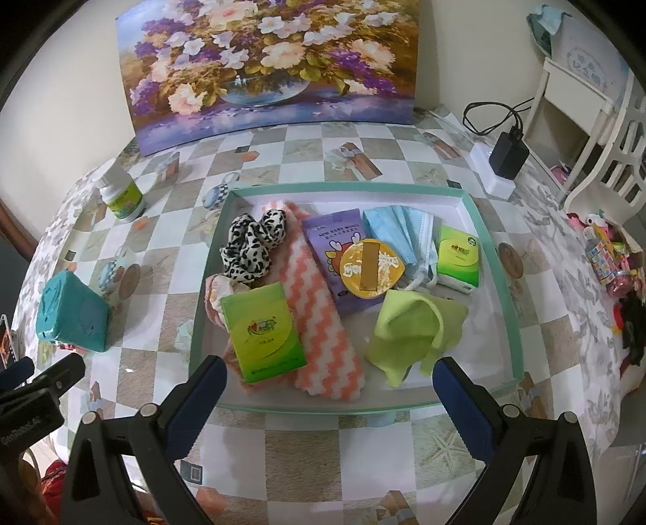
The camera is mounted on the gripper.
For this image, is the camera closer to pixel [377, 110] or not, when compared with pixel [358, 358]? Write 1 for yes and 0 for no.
0
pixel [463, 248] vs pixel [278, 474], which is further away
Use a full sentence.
For pixel [463, 248] versus pixel [278, 474], the deeper object is pixel [463, 248].
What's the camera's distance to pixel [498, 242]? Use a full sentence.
The camera depth at pixel [498, 242] is 27.0 centimetres.
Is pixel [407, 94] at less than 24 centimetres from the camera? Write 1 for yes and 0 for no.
0
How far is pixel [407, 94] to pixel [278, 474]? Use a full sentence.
Pixel [278, 474] lies at a distance from pixel [407, 94] of about 59.1 centimetres.
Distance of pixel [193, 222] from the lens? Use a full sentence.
Looking through the camera, pixel [193, 222] is about 29.2 centimetres away.
